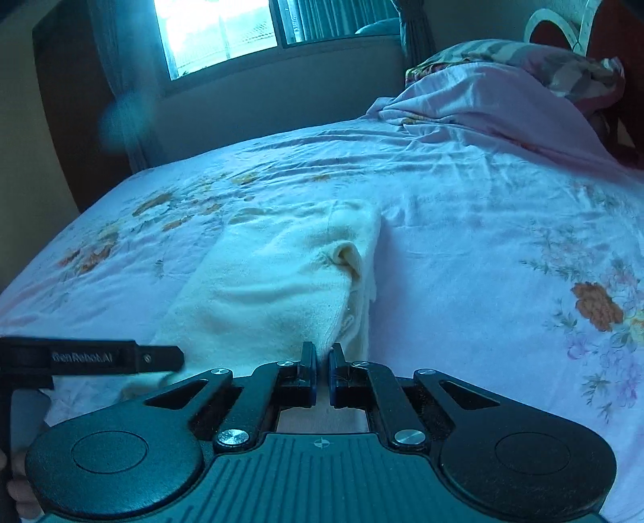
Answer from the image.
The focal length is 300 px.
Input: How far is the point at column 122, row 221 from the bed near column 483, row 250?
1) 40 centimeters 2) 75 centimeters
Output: 2
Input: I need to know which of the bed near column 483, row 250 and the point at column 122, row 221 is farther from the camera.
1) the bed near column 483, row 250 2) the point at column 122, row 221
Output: 2
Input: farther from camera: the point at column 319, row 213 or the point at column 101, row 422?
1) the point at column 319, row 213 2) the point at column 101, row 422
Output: 1
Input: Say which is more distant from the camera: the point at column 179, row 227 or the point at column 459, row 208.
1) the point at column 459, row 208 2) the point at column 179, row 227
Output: 2
